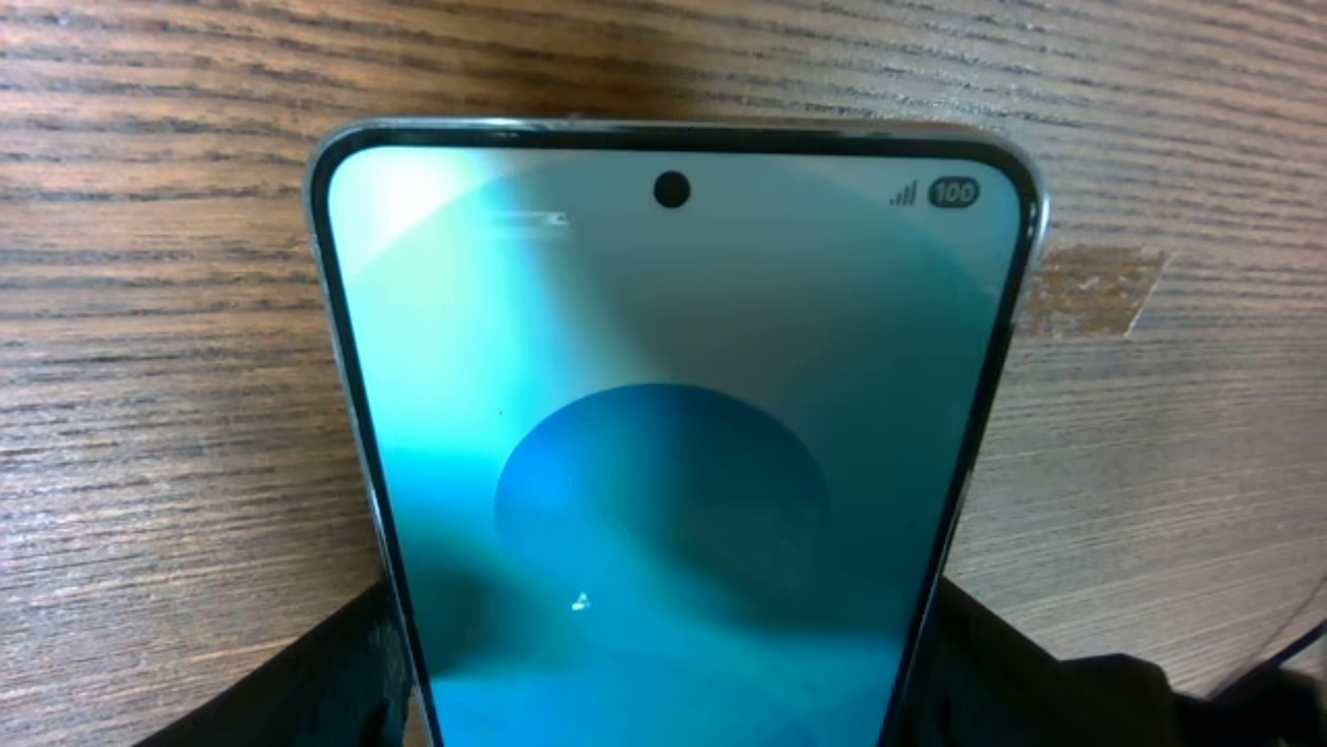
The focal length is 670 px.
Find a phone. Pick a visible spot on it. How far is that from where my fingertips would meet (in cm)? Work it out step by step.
Where the fingertips would meet: pixel (657, 613), depth: about 9.5 cm
Phone: pixel (670, 314), depth: about 6.4 cm
Forward = object depth - fingertip depth = 6.4 - 9.5 = -3.1 cm
Right of the fingertips: about 0.2 cm
Down from the fingertips: about -4.0 cm
Straight-line distance = sqrt(forward^2 + right^2 + down^2) = sqrt((-3.1)^2 + 0.2^2 + (-4.0)^2) = 5.1 cm
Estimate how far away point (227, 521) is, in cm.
8.2
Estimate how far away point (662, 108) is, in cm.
7.8
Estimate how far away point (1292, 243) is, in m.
0.139
